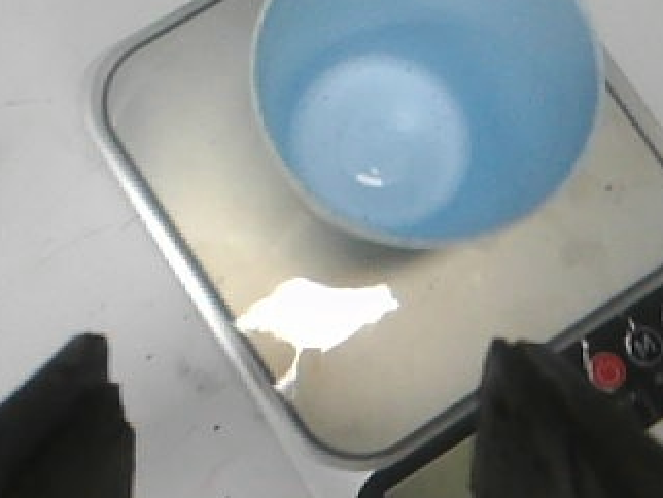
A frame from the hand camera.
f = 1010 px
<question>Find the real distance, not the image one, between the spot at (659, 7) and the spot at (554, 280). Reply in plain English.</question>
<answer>Straight-line distance, the spot at (659, 7) to the spot at (554, 280): 117 mm.</answer>
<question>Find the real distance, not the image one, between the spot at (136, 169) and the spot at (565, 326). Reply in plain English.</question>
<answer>Straight-line distance, the spot at (136, 169) to the spot at (565, 326): 132 mm.</answer>
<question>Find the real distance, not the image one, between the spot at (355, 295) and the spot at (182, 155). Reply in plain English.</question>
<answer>Straight-line distance, the spot at (355, 295) to the spot at (182, 155): 64 mm.</answer>
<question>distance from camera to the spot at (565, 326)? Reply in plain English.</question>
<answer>The z-distance from the camera to the spot at (565, 326) is 296 mm.</answer>
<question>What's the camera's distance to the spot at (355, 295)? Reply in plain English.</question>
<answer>The distance between the lens and the spot at (355, 295) is 290 mm.</answer>
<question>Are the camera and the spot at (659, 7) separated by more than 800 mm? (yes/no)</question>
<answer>No</answer>
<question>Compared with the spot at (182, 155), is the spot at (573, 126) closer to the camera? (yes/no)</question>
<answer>Yes</answer>
